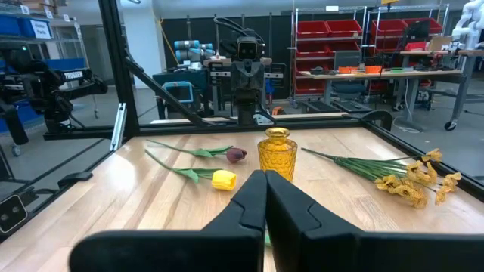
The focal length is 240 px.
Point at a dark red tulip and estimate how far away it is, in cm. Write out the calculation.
Position in the image: (236, 153)
Edges: (227, 158), (244, 150)
Size in the image = √((244 − 227)² + (158 − 150)²) = 19 px
Physical size ≈ 4.2 cm
Distance = focal length × physical size ÷ size in the image = 240 × 4.2 ÷ 19 = 53.1 cm
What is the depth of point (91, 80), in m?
0.900
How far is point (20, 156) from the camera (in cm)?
285.5
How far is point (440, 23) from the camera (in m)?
4.138
